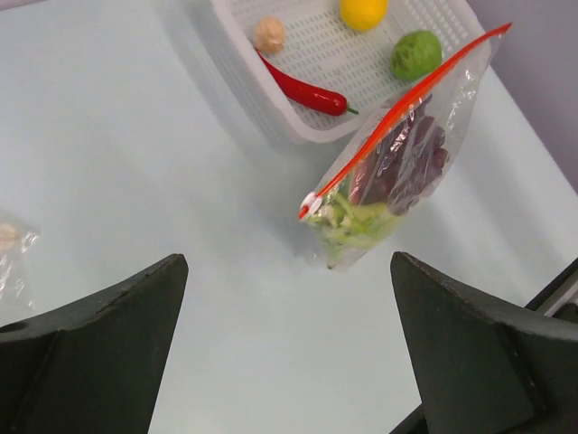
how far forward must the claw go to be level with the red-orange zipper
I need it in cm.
18.1 cm in the pointing direction.

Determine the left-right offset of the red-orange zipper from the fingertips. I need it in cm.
Something like 10.5 cm right.

